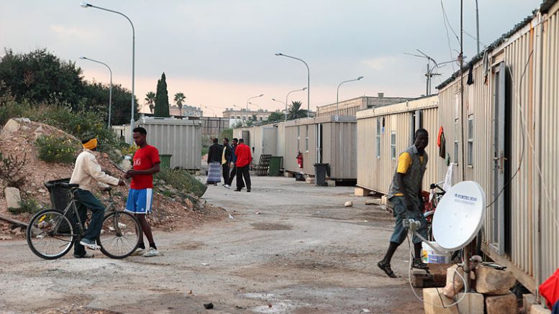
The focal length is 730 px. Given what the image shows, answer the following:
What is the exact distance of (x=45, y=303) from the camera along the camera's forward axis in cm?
713

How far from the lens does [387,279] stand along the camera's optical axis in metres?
8.88

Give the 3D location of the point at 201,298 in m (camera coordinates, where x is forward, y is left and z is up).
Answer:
(7.56, 0.81, -1.47)

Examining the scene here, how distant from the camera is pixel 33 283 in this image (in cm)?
800

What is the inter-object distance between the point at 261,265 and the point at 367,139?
13382 millimetres

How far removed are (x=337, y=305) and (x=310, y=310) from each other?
1.18 ft

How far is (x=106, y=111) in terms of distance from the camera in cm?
6631

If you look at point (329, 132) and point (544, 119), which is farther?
point (329, 132)

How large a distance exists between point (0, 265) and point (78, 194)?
54.2 inches

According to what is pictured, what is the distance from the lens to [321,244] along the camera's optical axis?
39.4 feet

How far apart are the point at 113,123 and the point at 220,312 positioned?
63651mm

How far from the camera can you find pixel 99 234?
9.99m

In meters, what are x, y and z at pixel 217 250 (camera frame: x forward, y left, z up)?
(11.44, 0.97, -1.47)

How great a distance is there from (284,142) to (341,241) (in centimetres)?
2510

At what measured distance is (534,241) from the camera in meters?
6.72

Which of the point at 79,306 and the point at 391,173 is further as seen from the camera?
the point at 391,173

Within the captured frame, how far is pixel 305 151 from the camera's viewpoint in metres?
31.7

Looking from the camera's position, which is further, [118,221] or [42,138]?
[42,138]

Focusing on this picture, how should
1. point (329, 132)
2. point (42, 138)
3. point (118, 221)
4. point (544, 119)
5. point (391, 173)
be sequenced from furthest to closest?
point (329, 132) > point (391, 173) > point (42, 138) > point (118, 221) > point (544, 119)

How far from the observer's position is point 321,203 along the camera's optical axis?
20.2m

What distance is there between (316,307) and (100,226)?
407cm

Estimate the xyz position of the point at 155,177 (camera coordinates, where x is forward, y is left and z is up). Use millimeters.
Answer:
(17438, 2962, -482)

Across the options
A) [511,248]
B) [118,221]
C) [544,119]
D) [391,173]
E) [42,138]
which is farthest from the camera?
[391,173]
